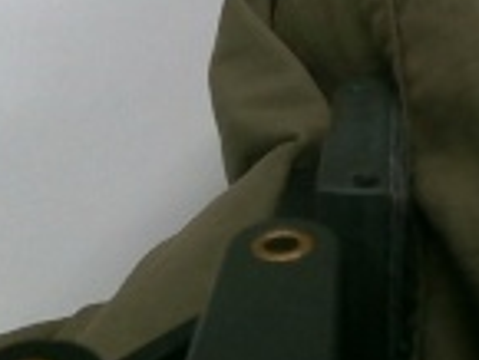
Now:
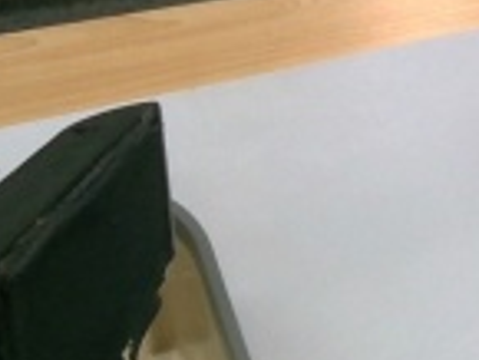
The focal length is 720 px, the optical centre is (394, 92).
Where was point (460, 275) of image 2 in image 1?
out of view
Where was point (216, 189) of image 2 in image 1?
out of view
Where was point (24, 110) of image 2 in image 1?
out of view
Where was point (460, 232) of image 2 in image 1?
out of view
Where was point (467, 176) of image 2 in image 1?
out of view
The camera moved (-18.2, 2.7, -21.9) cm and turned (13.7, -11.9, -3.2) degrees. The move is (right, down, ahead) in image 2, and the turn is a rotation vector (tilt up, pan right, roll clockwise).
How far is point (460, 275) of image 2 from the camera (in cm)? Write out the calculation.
Same point in image 1: out of view, so can't triangulate
Estimated depth ≈ 34.0 cm
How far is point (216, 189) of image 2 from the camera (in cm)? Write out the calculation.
Same point in image 1: out of view, so can't triangulate
Estimated depth ≈ 35.4 cm
